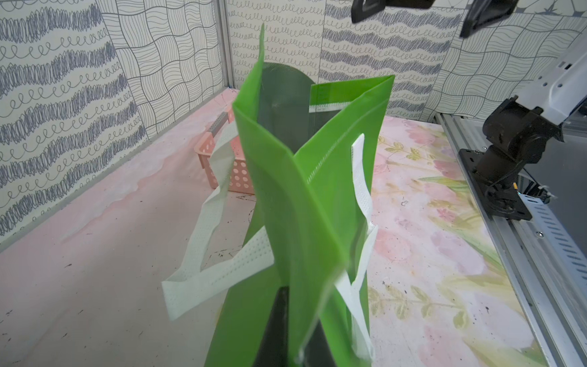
Q1. Estimate the distance between the camera and the point at (430, 3). Give it in inches. Tell me briefly.
A1. That's 9.1 inches.

Q2. When you look at this photo, can you tell me which of the two, the point at (83, 270) or the point at (458, 178), is positioned farther away from the camera that took it? Tell me briefly.
A2. My answer is the point at (458, 178).

Q3. Need depth of the point at (461, 234) from the camera. Give it in inches. Tell me briefly.
A3. It's roughly 15.1 inches from the lens.

Q4. How much is the distance from the point at (458, 178) to the point at (83, 270) (inches)? Tell me briefly.
A4. ~26.6 inches

Q5. Taking depth into account, what's the distance between the point at (325, 13) and the point at (461, 234) (inches)? Tell me briefly.
A5. Just about 24.7 inches.

